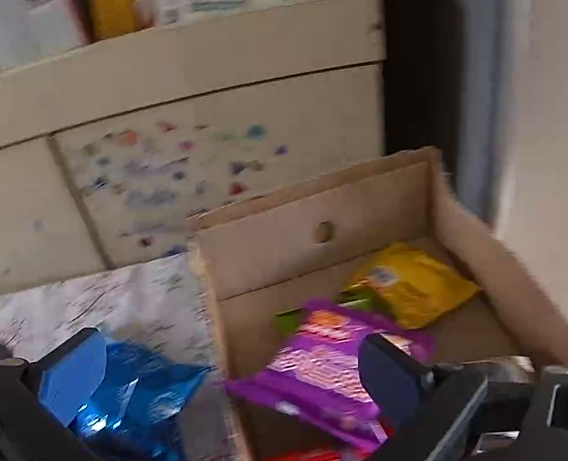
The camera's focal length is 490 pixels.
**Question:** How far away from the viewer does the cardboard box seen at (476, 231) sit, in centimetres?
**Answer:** About 32.5 centimetres.

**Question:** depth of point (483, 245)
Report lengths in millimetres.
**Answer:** I'd say 320 millimetres.

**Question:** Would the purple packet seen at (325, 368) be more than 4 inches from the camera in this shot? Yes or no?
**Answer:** Yes.

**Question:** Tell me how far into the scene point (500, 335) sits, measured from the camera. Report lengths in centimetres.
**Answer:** Maybe 31.0 centimetres.

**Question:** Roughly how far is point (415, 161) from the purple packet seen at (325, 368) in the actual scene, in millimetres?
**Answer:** approx 179 millimetres

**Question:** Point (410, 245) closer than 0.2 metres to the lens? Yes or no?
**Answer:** No.

